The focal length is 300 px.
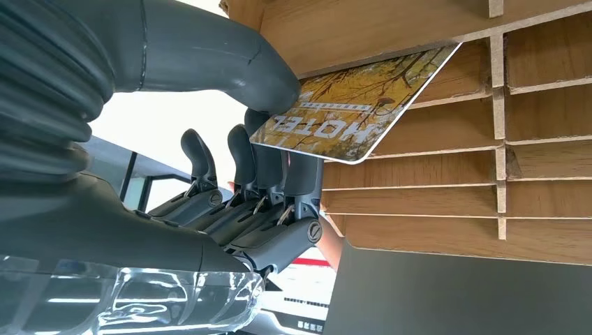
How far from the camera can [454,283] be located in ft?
0.795

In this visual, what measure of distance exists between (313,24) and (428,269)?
8.77 inches

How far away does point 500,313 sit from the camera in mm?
220

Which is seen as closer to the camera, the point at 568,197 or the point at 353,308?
the point at 568,197

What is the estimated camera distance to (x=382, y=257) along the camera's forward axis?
28.4 cm

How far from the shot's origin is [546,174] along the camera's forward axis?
0.424ft

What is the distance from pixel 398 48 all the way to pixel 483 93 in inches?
1.42

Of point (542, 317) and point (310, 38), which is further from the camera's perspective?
point (542, 317)

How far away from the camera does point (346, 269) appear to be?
0.985 feet

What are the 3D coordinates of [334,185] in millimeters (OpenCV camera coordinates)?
(23, 9, 181)

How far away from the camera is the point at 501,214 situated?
0.497 ft

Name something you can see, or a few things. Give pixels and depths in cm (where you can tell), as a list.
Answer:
- room key (356,105)
- tray (446,210): 16.5 cm

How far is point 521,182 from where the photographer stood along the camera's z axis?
15.2 centimetres

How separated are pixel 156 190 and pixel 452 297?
350.1 cm

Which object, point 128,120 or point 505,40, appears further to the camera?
point 128,120

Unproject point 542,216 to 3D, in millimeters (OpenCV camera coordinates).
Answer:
(120, 22, 144)

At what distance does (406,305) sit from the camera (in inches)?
9.89

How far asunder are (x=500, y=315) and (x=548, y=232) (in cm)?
9.5
